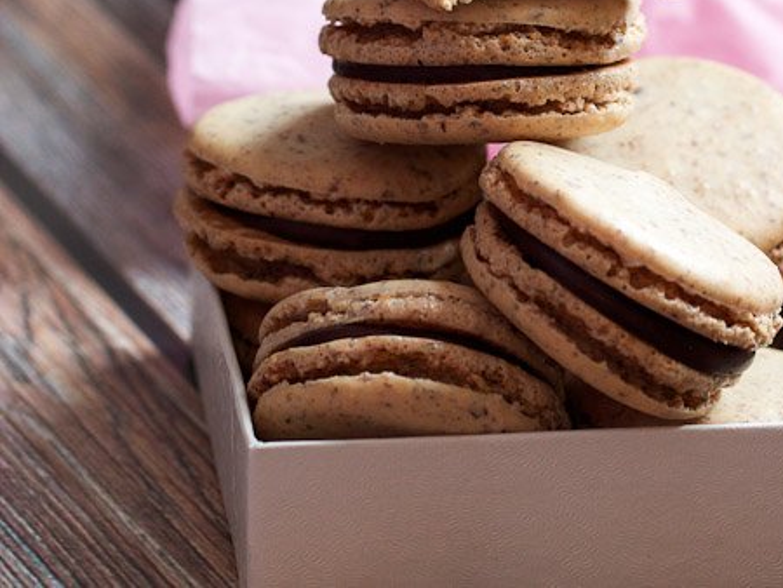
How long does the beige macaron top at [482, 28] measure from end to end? around 44 millimeters
